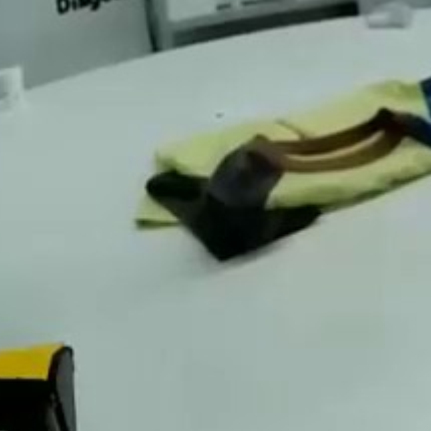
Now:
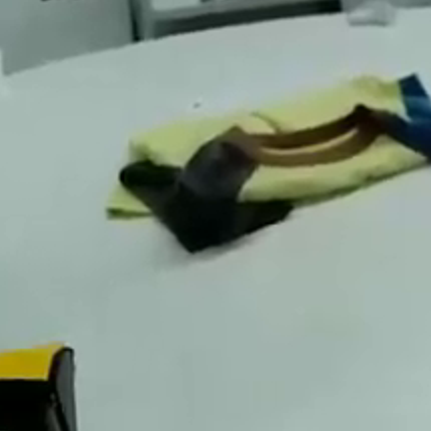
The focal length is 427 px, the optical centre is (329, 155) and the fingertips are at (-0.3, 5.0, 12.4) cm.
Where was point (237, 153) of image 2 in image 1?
[262, 161]
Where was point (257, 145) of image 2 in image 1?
[282, 152]
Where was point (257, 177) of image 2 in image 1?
[283, 184]
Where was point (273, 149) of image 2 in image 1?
[298, 155]
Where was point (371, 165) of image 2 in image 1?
[397, 168]
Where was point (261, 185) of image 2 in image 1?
[288, 192]
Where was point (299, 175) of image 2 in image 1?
[325, 180]
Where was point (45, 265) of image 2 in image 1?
[71, 277]
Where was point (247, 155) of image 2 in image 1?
[272, 163]
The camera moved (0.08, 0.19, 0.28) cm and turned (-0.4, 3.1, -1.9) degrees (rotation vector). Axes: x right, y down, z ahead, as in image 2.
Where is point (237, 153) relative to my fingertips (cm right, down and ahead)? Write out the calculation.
Match in image 1: (262, 161)
Lens distortion: small
Without the rotation = (262, 161) rotated by (0.4, -3.1, 1.9) degrees = (238, 155)
Shift in y = 155 - 153 = 2 px, too small to triangulate
Estimated depth ~ 33.3 cm
Right of the camera = (x - centre x) * depth / focal length = (237 - 329) * 33.3 / 427 = -7.2 cm
Down from the camera = (y - centre y) * depth / focal length = (153 - 155) * 33.3 / 427 = -0.2 cm
From the fingertips = (right, down, depth) - fingertips = (-7.2, -0.2, 33.3) - (-0.3, 5.0, 12.4) = (-6.9, -5.2, 20.9) cm
If I closed now, would that point be between the fingertips? no
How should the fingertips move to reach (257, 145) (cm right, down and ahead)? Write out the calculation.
Match in image 1: (282, 152)
Lens distortion: small
Without the rotation = (282, 152) rotated by (0.4, -3.1, 1.9) degrees = (259, 147)
Shift in x = 259 - 257 = 2 px, too small to triangulate
Estimated depth ~ 35.8 cm
Right of the camera = (x - centre x) * depth / focal length = (257 - 329) * 35.8 / 427 = -6.0 cm
Down from the camera = (y - centre y) * depth / focal length = (145 - 155) * 35.8 / 427 = -0.8 cm
From the fingertips = (right, down, depth) - fingertips = (-6.0, -0.8, 35.8) - (-0.3, 5.0, 12.4) = (-5.7, -5.8, 23.4) cm
If I closed now, would that point be between the fingertips? no
